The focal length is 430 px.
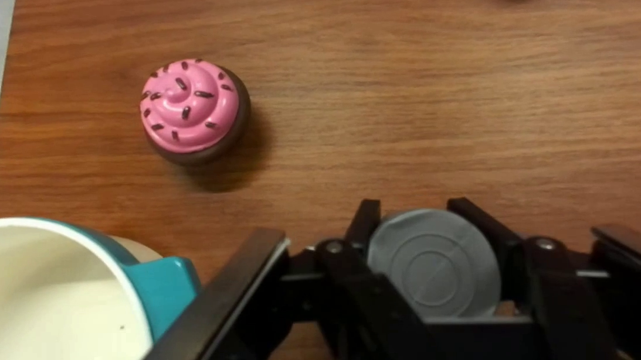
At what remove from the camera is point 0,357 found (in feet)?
0.703

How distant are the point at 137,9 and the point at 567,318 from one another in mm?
276

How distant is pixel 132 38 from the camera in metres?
0.262

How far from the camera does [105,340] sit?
0.219 m

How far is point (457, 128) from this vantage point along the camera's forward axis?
0.735 feet

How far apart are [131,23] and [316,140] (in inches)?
5.36

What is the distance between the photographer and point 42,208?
247 mm

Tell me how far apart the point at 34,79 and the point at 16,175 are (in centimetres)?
5.8

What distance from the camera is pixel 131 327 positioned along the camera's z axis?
21.9 cm

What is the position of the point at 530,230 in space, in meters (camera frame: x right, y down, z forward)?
(0.072, 0.017, 0.144)

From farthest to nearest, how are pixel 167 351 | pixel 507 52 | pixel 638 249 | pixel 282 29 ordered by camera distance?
1. pixel 282 29
2. pixel 507 52
3. pixel 638 249
4. pixel 167 351

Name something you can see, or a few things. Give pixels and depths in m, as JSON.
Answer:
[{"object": "cup", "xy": [435, 266], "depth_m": 0.131}]

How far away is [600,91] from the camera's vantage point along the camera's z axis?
0.217 metres

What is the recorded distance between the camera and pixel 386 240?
0.444 ft

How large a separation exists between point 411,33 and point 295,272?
0.563 ft

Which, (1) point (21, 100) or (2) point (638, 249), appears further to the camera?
(1) point (21, 100)

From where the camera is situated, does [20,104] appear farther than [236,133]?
Yes

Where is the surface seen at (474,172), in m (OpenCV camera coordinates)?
(0.080, -0.004, 0.218)
